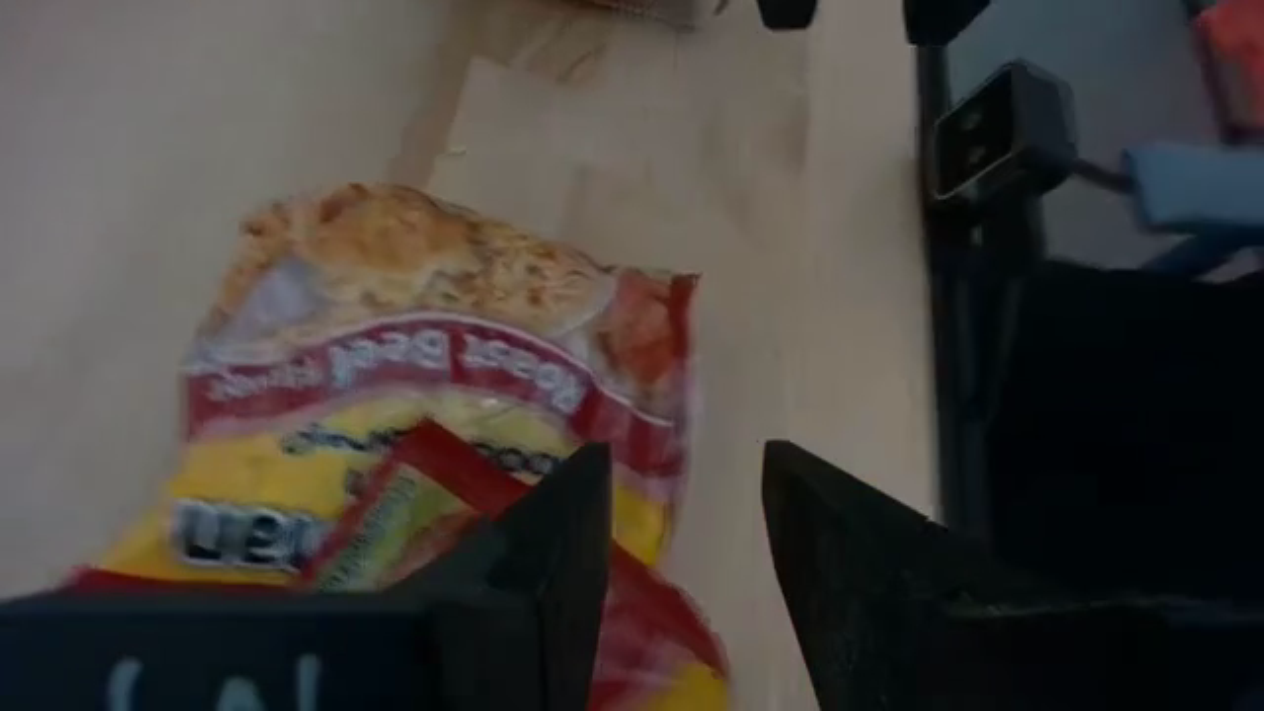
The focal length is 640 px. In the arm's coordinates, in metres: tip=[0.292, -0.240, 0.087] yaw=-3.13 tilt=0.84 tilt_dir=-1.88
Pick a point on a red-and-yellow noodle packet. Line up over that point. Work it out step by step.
Red-and-yellow noodle packet: at (405, 315)
Where the gripper would land: (577, 547)
Error right in the image ~ -0.053 m
Error up in the image ~ 0.043 m
Image right, in the arm's axes = (cos(yaw), sin(yaw)) = (cos(-3.13), sin(-3.13)) = (-1.000, -0.012)
Image up, in the arm's axes = (-sin(yaw), cos(yaw)) = (0.012, -1.000)
Move = error right * image right + error up * image up = -0.053 * (-1.000, -0.012) + 0.043 * (0.012, -1.000) = (0.054, -0.042) m
New position = tip + move = (0.292, -0.240) + (0.054, -0.042) = (0.346, -0.282) m
Distance to move = sqrt(0.054**2 + (-0.042)**2) = 0.068 m
Lined up before the move (within 0.02 m)? 0.068 >= 0.02, so no
